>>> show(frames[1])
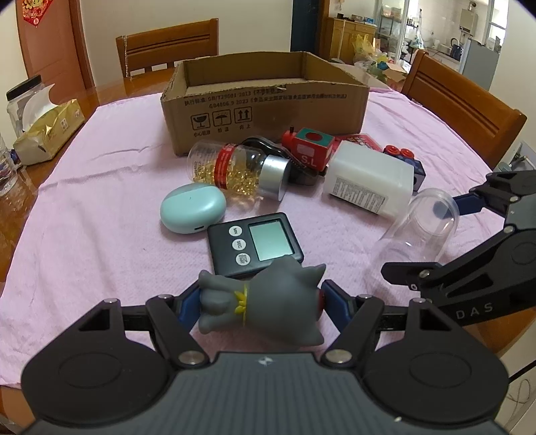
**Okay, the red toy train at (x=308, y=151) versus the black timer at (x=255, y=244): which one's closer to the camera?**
The black timer.

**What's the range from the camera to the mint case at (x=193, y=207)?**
20 cm.

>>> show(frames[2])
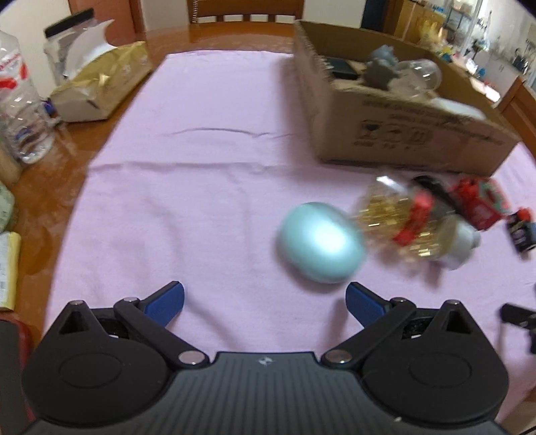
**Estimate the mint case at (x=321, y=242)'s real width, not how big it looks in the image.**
6 cm.

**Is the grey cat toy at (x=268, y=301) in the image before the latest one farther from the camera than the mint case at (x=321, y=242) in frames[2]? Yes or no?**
No.

